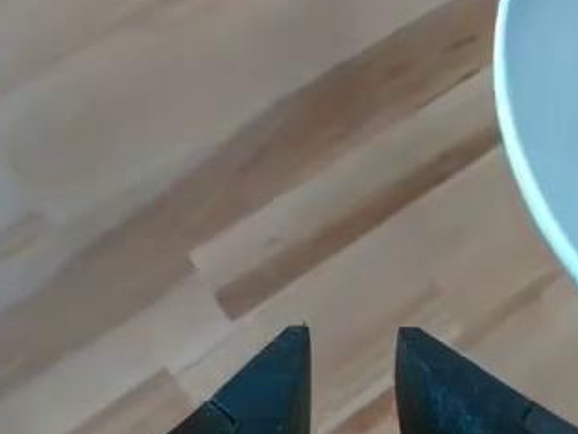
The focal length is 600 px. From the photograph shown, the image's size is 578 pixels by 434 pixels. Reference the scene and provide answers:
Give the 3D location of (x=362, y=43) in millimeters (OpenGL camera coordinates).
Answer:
(40, 93, -326)

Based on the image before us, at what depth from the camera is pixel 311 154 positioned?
323mm

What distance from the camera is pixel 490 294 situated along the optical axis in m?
0.364

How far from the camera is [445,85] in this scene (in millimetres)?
343

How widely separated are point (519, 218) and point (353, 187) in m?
0.114

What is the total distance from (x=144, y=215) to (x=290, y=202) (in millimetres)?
76

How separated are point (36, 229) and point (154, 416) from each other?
11.2 centimetres

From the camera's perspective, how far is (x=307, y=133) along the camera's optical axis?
322mm

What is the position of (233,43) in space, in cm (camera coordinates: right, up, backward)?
(-2.7, 8.7, -30.6)

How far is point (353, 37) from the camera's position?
0.325 m

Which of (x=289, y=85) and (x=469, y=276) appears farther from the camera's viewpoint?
(x=469, y=276)

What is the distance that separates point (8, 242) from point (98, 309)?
52mm

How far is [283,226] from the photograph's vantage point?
1.055ft

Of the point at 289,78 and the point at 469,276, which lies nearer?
the point at 289,78

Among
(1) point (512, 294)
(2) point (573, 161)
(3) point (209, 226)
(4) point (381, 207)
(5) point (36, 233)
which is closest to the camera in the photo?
(2) point (573, 161)

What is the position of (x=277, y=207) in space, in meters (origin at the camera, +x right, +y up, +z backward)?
(-0.006, 0.005, -0.320)

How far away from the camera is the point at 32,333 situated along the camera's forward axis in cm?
28.9

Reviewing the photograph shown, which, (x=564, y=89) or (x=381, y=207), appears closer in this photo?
(x=564, y=89)

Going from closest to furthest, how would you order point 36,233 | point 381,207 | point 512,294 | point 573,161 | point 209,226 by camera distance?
point 573,161 → point 36,233 → point 209,226 → point 381,207 → point 512,294

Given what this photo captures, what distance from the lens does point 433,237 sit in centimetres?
34.9

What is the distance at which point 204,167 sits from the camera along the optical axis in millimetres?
307

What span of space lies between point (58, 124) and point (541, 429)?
0.877ft

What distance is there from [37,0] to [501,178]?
266 millimetres
